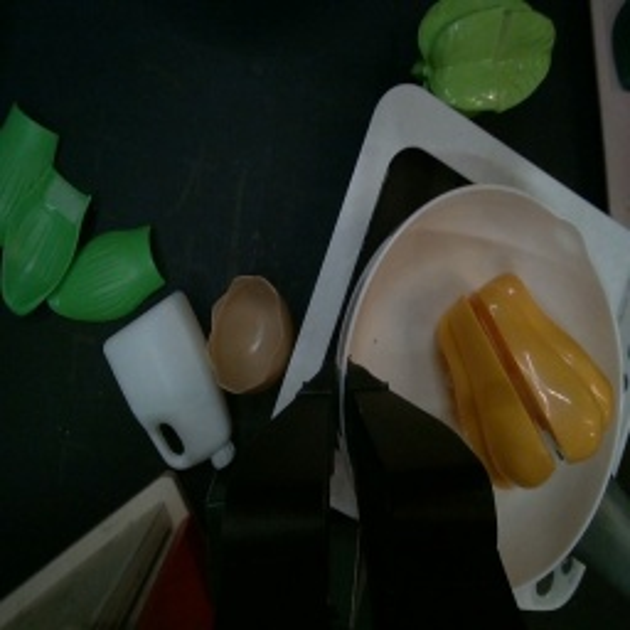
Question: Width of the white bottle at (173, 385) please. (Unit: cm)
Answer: 3.5 centimetres

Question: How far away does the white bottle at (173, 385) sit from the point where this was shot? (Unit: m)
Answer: 0.168 metres

